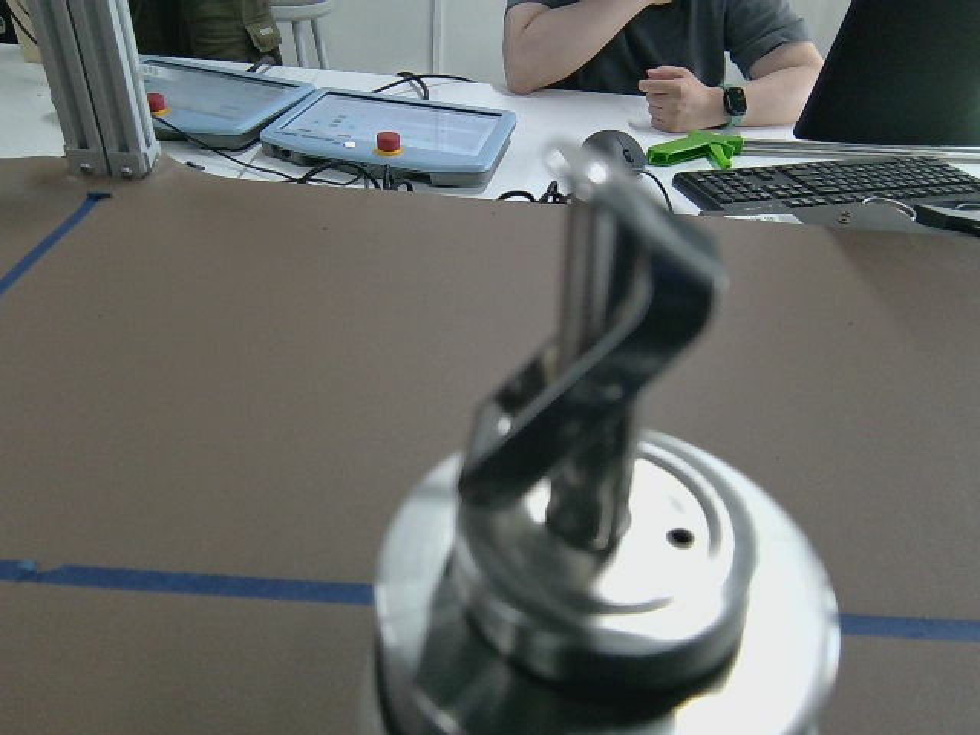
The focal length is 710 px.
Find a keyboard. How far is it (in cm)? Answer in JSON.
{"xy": [913, 179], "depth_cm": 95.7}
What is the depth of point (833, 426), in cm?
41.3
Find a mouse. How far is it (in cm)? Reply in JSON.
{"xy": [617, 144], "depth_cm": 96.0}
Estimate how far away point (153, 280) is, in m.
0.476
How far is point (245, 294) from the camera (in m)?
0.473
